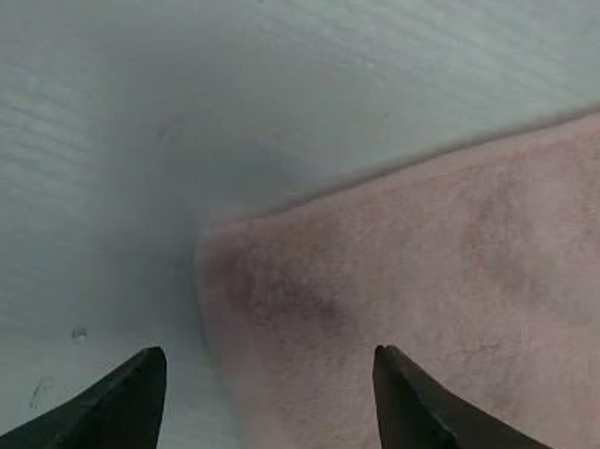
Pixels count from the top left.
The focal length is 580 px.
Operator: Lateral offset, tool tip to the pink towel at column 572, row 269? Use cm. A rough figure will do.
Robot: right by 8
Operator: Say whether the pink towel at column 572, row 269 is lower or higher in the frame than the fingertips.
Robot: higher
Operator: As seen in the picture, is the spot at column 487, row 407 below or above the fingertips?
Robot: below
